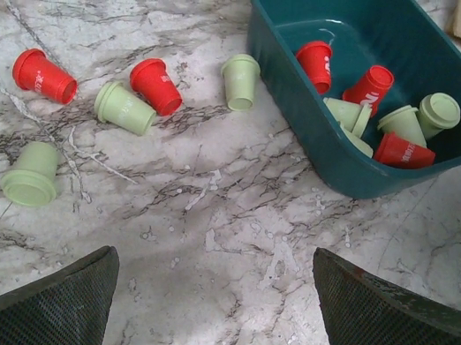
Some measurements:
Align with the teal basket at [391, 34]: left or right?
right
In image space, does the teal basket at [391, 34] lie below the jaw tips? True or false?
false
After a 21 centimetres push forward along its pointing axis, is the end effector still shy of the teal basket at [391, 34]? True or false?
true
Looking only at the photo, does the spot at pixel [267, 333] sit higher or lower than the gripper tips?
lower
